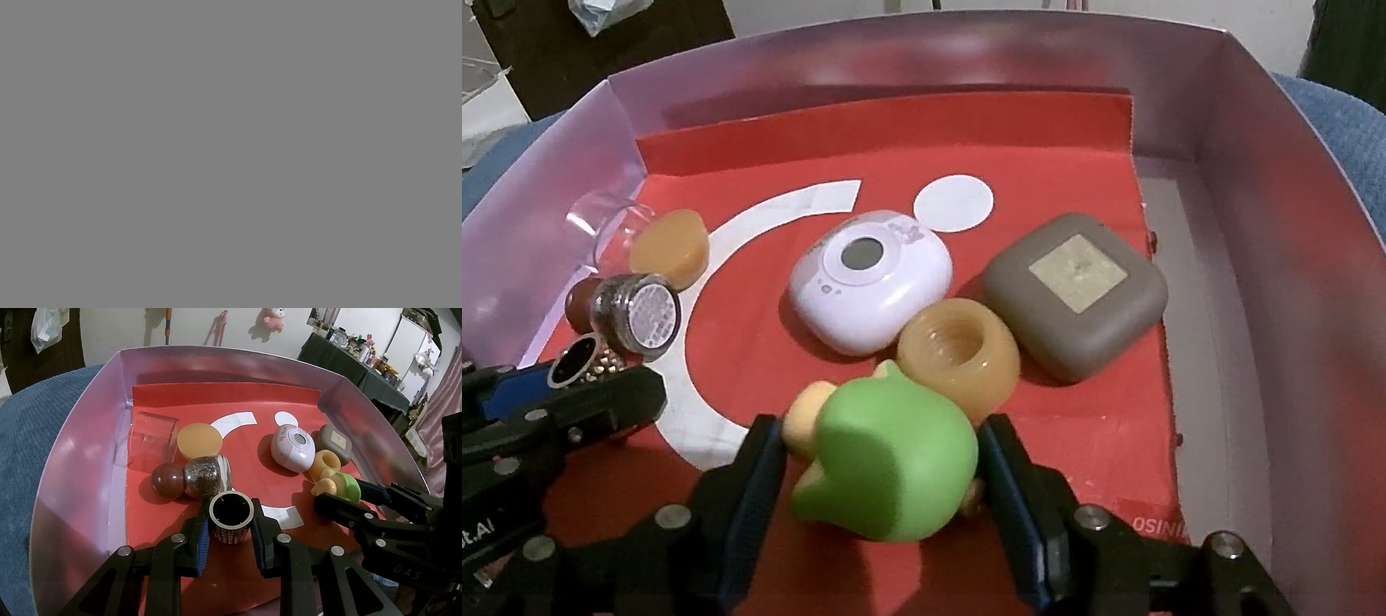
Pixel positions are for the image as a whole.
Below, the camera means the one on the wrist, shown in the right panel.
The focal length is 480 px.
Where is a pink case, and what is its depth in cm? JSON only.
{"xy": [872, 290], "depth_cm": 14.1}
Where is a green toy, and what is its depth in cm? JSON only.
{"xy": [884, 467], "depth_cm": 9.5}
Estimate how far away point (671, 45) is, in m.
1.07
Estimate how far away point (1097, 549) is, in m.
0.07
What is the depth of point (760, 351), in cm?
16.4
